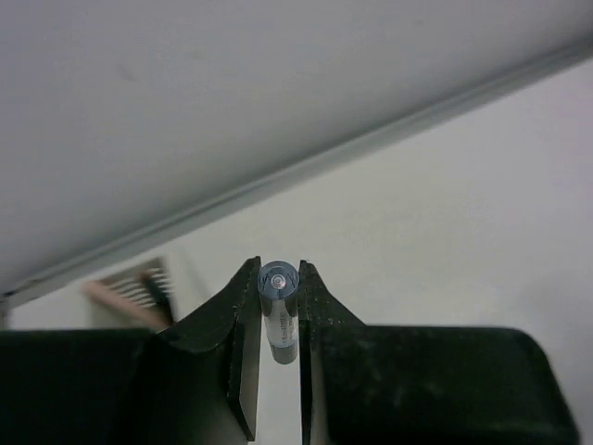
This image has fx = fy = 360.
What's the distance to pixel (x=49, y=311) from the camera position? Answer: 466 mm.
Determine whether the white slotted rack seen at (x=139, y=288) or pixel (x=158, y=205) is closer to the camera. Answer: The white slotted rack seen at (x=139, y=288).
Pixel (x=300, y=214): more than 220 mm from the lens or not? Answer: Yes.
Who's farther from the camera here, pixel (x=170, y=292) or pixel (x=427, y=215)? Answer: Pixel (x=427, y=215).
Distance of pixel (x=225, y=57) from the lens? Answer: 420 mm.
